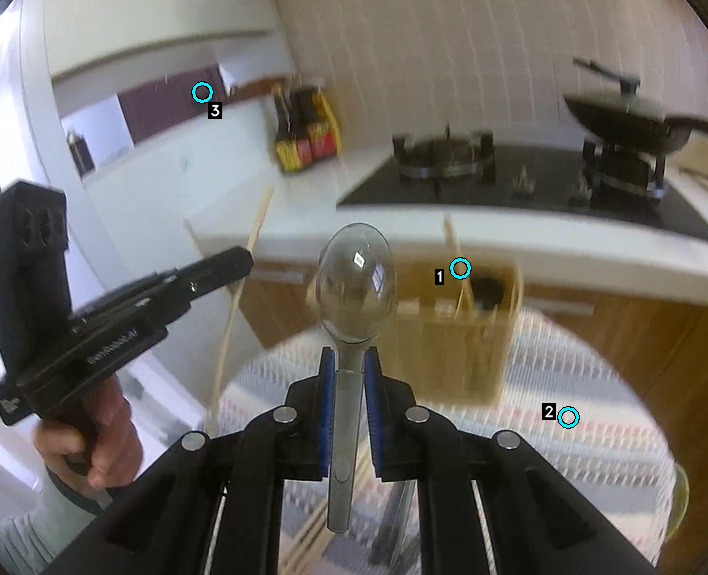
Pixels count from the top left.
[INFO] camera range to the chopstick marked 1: 244 millimetres
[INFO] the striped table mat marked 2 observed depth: 228 millimetres
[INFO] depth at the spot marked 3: 915 millimetres
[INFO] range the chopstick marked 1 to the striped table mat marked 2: 204 millimetres
